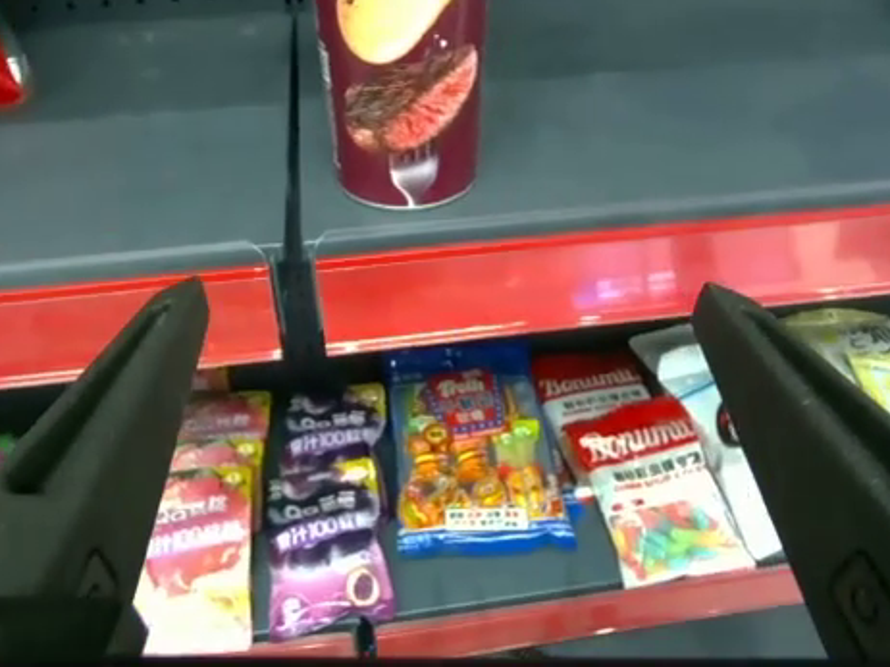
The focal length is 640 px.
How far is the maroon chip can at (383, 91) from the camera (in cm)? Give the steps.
Actual size ~ 5.9 cm
Opposite edges: (328, 91), (480, 91)
Size in the image = 480 - 328 = 152 px
Depth = focal length * actual size / size in the image = 640 * 5.9 / 152 = 24.8 cm
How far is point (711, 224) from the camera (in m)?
0.258
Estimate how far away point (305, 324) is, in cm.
25.8
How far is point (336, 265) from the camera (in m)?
0.246
